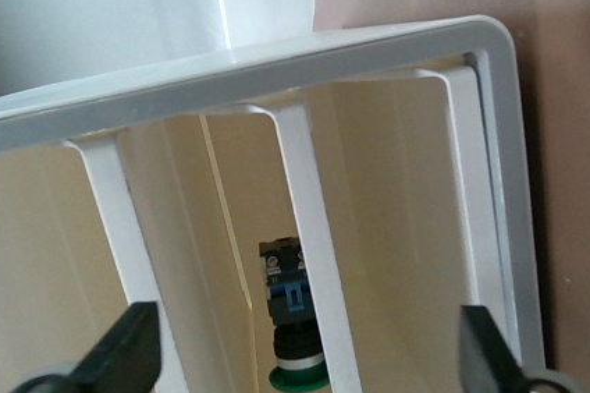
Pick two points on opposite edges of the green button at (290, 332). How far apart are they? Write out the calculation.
Real span ≈ 8.1 cm
Edges: (274, 240), (301, 392)
Span in pixels = sqrt((301 - 274)^2 + (392 - 240)^2) = 154 px
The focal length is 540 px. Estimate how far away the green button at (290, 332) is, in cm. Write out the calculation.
Depth = focal length * real span / span in pixels = 540 * 8.1 / 154 = 28.4 cm
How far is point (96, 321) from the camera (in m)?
0.29
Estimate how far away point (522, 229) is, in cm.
21.7
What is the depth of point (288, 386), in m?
0.29
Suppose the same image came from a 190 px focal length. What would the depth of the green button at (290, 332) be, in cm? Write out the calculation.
Depth = focal length * real span / span in pixels = 190 * 8.1 / 154 = 10.0 cm
